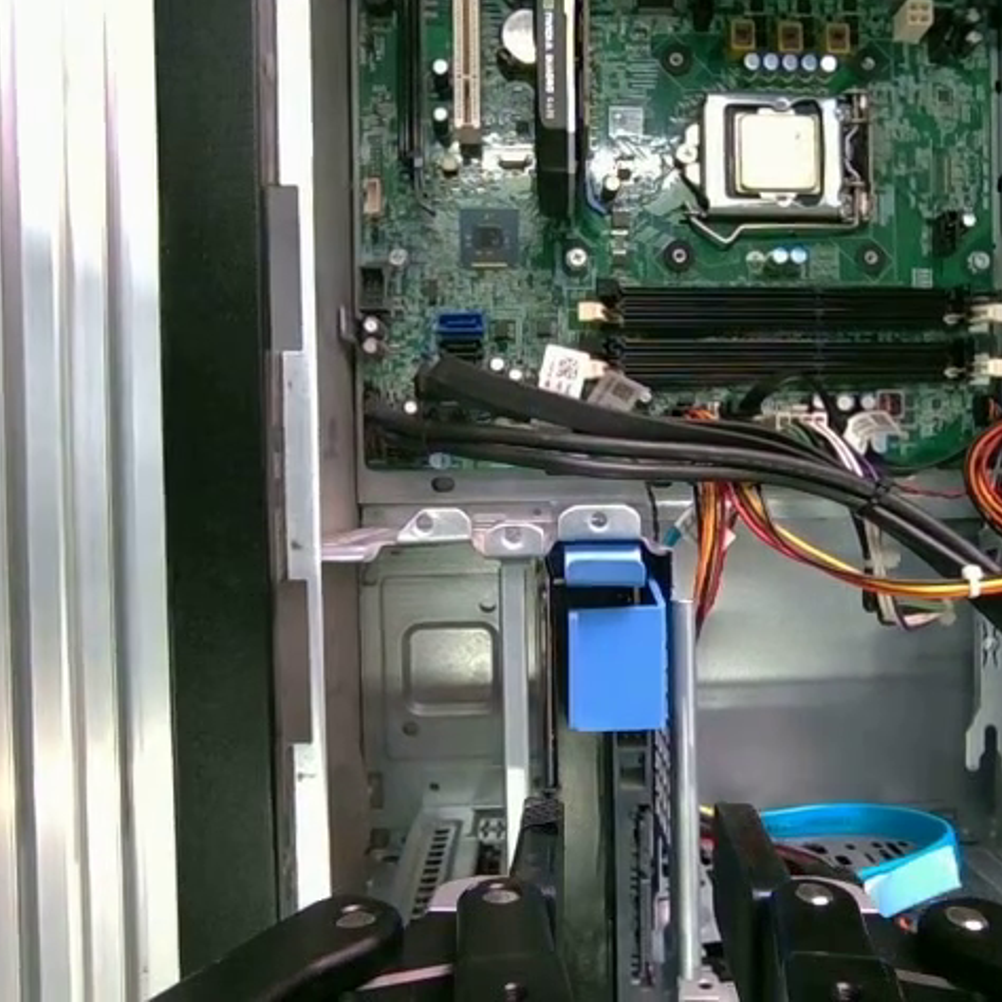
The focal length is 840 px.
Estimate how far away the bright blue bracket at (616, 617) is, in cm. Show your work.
True size ≈ 3.9 cm
Opposite edges: (616, 544), (616, 730)
Size in the image = 730 - 544 = 186 px
Depth = focal length * true size / size in the image = 840 * 3.9 / 186 = 17.6 cm
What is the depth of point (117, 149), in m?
0.32
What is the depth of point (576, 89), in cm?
24.4
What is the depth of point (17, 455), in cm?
31.7
